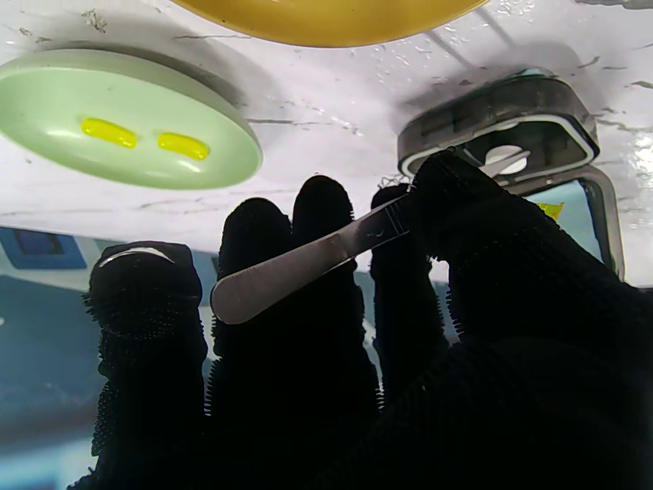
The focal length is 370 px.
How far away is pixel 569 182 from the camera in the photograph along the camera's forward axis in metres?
0.171

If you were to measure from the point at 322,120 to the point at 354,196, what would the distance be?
9.1 centimetres

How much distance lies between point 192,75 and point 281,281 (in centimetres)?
9.4

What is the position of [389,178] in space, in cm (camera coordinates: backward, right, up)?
(-22.6, 3.9, 4.1)

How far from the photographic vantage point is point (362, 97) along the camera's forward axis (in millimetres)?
150

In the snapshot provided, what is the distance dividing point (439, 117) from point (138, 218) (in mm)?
265

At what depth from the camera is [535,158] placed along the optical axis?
16.0cm

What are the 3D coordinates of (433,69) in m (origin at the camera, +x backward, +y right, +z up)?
(-0.131, 0.039, 0.063)

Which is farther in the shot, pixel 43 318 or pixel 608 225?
pixel 43 318

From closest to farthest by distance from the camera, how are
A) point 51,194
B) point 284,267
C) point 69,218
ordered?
1. point 284,267
2. point 51,194
3. point 69,218

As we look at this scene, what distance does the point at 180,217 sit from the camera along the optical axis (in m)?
0.312

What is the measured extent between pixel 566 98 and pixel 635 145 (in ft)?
0.258

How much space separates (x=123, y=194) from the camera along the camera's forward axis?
0.271 m

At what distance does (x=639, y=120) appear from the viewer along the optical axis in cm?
15.1

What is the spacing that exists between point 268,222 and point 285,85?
6.4 cm

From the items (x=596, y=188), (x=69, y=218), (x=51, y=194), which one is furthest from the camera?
(x=69, y=218)

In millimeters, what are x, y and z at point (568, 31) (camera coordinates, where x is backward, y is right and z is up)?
(-110, 75, 66)

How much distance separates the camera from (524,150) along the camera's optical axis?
0.154m

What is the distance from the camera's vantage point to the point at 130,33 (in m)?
0.122

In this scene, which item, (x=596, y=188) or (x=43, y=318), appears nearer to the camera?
(x=596, y=188)

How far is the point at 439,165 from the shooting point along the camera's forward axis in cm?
8.3

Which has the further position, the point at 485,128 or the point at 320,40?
the point at 485,128

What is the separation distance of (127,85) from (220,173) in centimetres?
6.0
